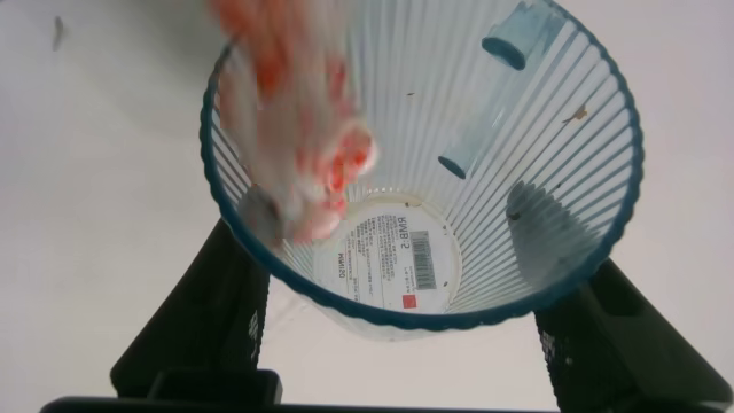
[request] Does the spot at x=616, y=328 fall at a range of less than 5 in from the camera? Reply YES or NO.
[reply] YES.
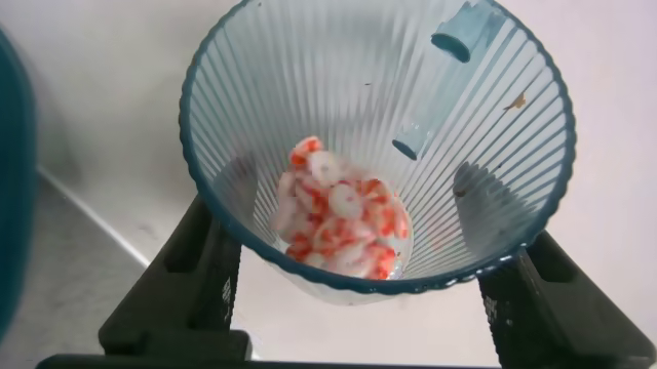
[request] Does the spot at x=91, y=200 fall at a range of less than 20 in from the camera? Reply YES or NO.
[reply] YES.
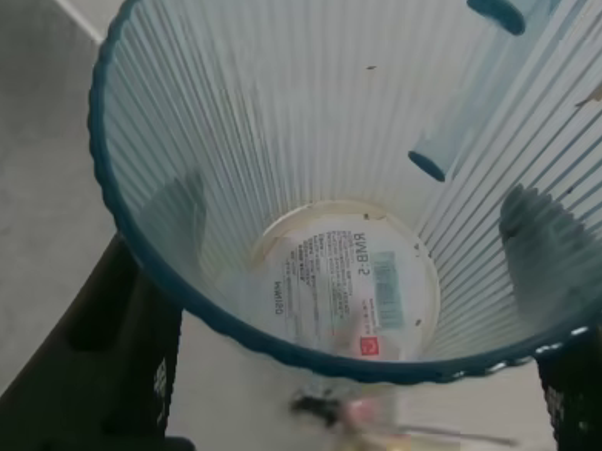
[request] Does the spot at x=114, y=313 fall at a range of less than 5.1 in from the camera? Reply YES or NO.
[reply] YES.
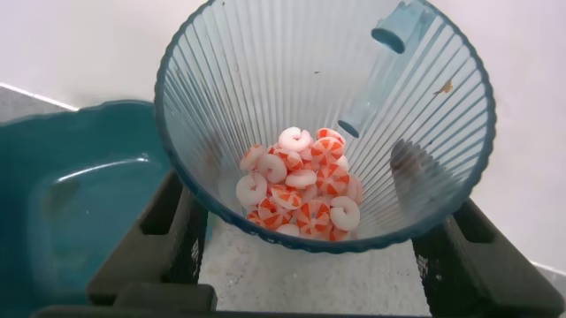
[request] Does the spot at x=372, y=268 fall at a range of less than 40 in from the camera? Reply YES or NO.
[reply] YES.
